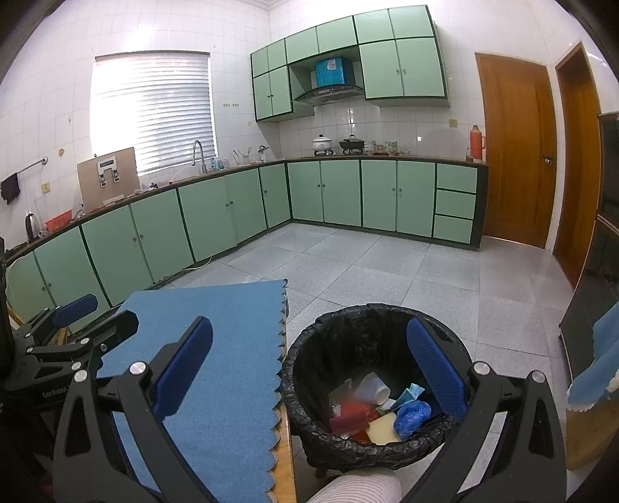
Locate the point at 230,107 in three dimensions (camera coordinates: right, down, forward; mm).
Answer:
(-949, -1707, 2297)

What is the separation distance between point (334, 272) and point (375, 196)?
896 mm

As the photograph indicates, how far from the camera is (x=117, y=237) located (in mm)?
1270

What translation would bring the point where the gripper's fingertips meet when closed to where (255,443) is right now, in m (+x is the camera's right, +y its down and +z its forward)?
(-0.080, 0.234, 0.119)

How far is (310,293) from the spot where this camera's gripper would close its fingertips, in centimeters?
135.7

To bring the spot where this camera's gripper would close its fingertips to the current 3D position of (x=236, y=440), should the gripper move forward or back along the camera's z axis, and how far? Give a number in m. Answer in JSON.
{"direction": "forward", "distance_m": 0.121}

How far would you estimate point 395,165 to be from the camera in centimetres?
186.6

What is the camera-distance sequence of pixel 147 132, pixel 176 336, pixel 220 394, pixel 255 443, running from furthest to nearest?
pixel 147 132
pixel 176 336
pixel 220 394
pixel 255 443

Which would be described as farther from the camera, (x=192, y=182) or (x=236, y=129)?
(x=236, y=129)

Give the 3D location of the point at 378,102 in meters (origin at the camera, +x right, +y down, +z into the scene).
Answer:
(0.646, -1.451, 1.889)

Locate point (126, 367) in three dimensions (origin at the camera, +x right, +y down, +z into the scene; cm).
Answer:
(-40.9, 25.4, 36.0)

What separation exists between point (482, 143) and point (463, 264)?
113.3cm

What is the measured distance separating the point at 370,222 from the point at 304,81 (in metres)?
1.902

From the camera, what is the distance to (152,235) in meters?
1.512

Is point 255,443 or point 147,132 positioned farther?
point 147,132

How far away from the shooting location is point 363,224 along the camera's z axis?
90.18 inches

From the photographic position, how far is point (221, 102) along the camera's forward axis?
2.186 metres

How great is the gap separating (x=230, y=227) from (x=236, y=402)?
1968 millimetres

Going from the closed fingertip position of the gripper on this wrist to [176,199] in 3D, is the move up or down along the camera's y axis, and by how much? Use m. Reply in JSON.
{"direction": "up", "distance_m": 0.461}

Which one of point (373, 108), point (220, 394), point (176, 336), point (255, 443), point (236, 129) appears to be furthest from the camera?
point (236, 129)

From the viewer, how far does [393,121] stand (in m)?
2.125

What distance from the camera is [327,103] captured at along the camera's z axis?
243.3 cm

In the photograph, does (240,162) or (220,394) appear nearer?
(220,394)

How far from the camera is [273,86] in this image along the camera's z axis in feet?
7.503

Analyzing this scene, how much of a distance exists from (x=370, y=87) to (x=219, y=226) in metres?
1.893

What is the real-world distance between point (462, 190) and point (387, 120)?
114.4 centimetres

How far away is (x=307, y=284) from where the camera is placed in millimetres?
1556
